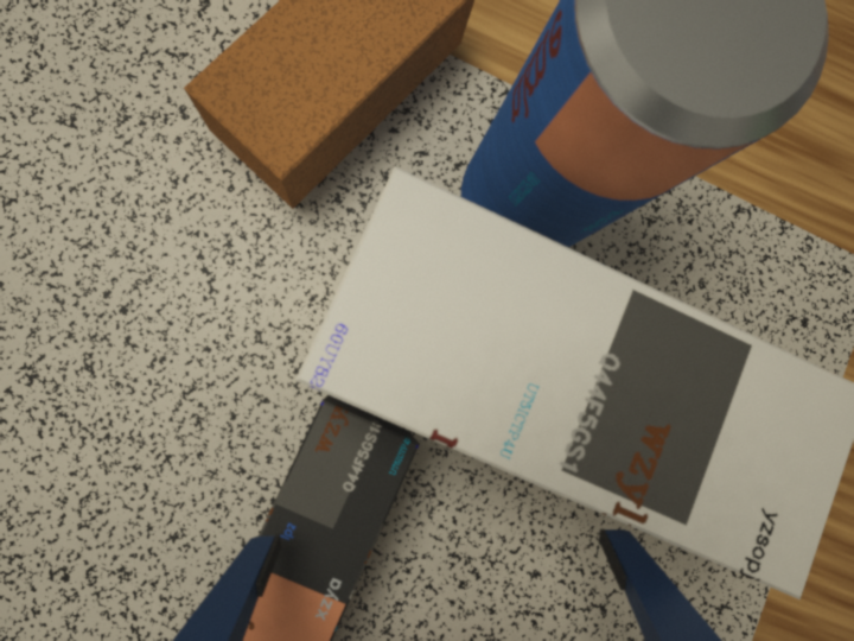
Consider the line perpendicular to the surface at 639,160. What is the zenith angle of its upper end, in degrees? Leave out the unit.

90

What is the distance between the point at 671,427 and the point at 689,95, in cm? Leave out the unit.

7.9

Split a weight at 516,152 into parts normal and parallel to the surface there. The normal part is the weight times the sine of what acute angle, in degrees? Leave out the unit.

0

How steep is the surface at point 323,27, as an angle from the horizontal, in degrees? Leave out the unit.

0

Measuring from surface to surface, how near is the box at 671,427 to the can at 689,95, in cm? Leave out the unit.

1.5

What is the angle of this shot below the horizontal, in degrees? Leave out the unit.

82

